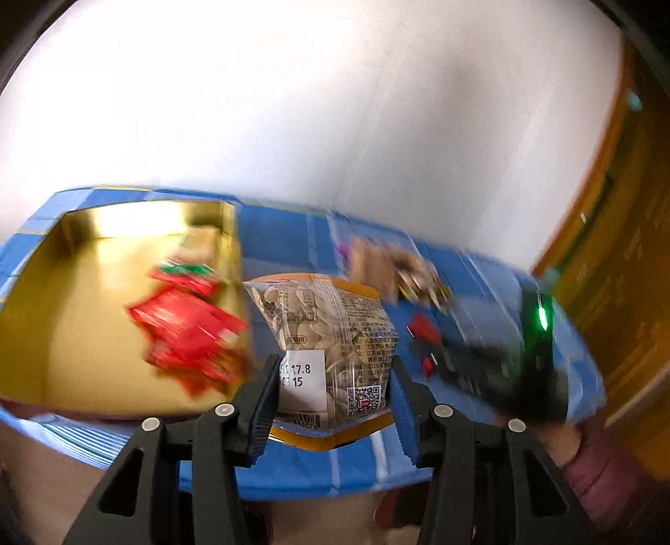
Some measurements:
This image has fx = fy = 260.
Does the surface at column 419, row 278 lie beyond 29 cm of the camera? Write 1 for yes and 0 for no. 1
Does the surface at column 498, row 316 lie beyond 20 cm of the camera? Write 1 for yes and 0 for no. 1
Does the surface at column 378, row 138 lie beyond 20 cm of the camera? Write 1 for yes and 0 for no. 1
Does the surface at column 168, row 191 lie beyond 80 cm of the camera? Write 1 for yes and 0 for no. 0
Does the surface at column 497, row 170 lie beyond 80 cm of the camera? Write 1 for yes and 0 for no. 0
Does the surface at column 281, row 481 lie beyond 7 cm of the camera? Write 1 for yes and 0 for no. 1
